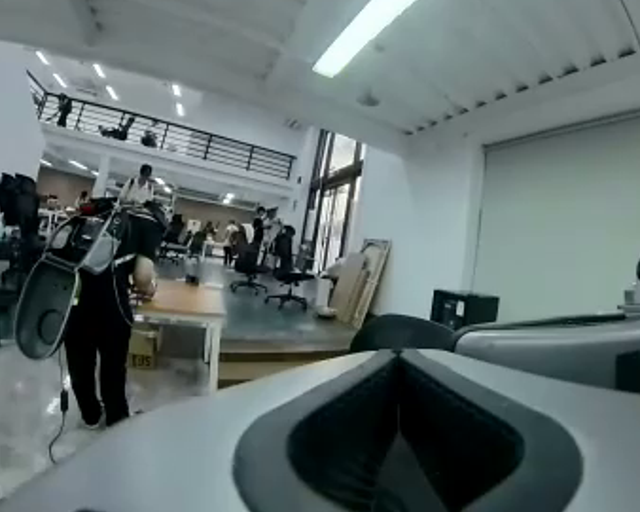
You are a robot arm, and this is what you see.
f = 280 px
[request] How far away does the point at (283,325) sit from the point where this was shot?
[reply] 363.3cm
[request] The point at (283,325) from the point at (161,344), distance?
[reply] 140.8cm
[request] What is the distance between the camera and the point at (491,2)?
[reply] 112.0cm
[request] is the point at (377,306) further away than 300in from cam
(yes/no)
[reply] no
